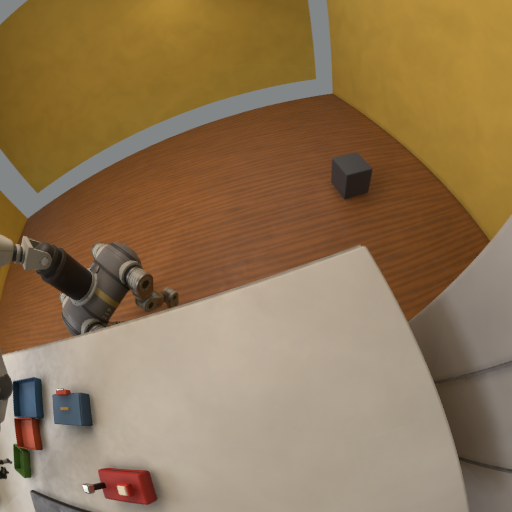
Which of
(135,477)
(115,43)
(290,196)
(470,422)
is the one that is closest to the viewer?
(135,477)

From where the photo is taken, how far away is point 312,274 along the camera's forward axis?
61.4 centimetres

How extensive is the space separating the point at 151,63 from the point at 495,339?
406.5 cm

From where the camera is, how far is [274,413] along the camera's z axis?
45.1 centimetres

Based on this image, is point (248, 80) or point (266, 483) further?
point (248, 80)

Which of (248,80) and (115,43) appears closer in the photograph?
(115,43)

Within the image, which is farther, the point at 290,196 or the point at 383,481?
the point at 290,196

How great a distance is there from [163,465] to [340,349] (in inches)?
20.31

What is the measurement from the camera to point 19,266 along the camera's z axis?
84.68 inches

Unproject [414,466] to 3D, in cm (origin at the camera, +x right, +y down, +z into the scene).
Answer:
(34.7, 46.1, 30.9)

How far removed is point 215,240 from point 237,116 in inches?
76.57

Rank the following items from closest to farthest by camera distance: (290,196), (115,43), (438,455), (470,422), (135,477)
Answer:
1. (438,455)
2. (135,477)
3. (470,422)
4. (290,196)
5. (115,43)

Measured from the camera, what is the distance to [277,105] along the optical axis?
2.735m

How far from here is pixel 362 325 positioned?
519 mm

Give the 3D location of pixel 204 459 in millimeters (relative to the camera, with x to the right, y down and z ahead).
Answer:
(-117, 460, 409)

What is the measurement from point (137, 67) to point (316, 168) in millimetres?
2874

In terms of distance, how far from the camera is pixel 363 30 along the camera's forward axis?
152.0 centimetres

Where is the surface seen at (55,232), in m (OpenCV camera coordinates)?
(-2.456, -0.288, 2.275)

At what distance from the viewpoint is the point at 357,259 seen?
0.611 meters

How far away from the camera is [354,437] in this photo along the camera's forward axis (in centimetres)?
38.7

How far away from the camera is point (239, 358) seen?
533mm

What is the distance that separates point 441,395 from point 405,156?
2011 mm

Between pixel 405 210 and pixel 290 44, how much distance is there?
3.060 meters
